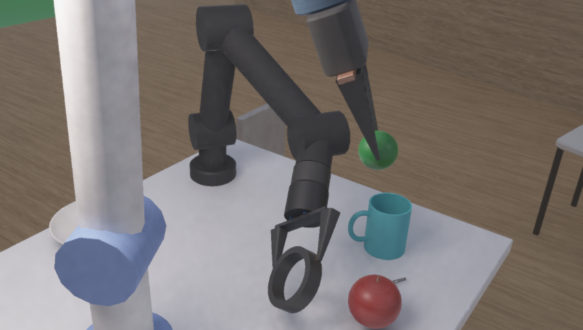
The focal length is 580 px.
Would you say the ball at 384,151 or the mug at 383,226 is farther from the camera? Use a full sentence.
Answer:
Of the pair the ball at 384,151 and the mug at 383,226, the one farther out is the mug.
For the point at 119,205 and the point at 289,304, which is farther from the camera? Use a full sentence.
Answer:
Of the pair the point at 119,205 and the point at 289,304, the one farther out is the point at 289,304.
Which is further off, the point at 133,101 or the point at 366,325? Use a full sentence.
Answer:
Of the point at 133,101 and the point at 366,325, the more distant from the viewpoint is the point at 366,325.
